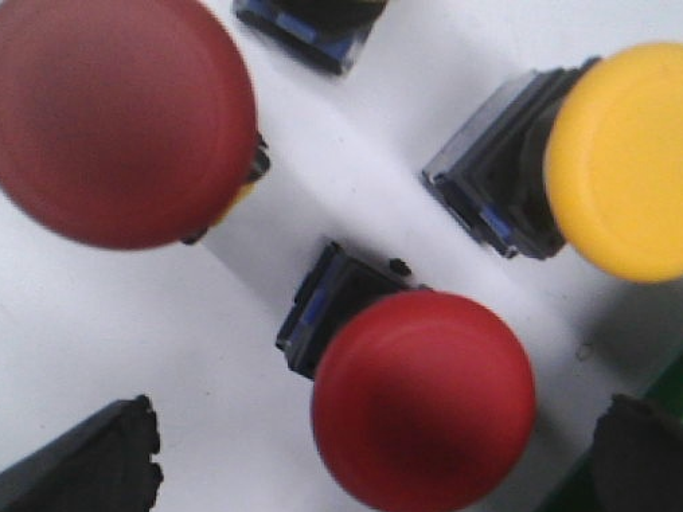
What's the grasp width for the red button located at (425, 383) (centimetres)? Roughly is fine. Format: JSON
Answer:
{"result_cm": 4}
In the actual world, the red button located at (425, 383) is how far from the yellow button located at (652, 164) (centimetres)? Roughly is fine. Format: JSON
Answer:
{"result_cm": 5}
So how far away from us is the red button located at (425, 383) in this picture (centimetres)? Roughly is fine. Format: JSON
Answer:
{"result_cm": 11}
